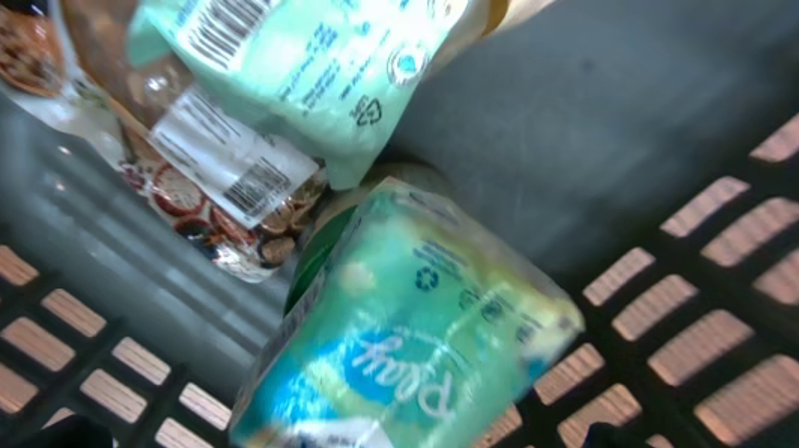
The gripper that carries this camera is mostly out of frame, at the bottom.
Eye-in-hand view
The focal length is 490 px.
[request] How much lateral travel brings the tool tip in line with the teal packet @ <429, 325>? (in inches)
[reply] 0.8 in to the right.
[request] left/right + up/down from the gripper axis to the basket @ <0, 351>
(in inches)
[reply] Go 4.9 in to the left and 1.3 in down.
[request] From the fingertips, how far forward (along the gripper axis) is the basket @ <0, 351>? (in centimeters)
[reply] The basket @ <0, 351>: 7.7 cm.
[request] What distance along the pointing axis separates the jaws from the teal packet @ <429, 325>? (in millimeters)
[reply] Close to 16 mm.
